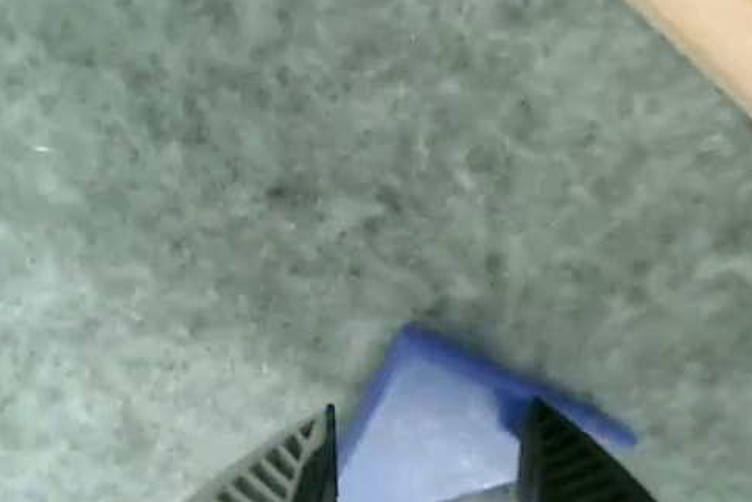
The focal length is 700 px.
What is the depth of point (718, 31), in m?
0.101
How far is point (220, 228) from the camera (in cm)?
12.0
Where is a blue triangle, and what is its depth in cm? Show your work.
Location: (435, 420)
Opposite edges: (441, 336), (487, 490)
Apparent span = √((487 − 441)² + (490 − 336)²) = 161 px
Physical span ≈ 2.9 cm
Distance from the camera = focal length × physical span ÷ apparent span = 700 × 2.9 ÷ 161 = 12.6 cm
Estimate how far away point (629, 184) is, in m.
0.114
